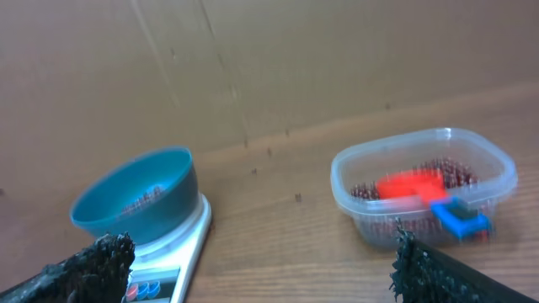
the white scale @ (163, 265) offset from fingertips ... 12.6 centimeters to the left; 19.1 centimeters down; 16.8 centimeters forward
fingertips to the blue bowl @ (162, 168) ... 39.3 centimeters
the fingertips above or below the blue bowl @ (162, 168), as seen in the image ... below
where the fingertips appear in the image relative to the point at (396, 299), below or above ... above
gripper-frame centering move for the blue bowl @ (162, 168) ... 17.5 centimeters to the left; 14.2 centimeters down
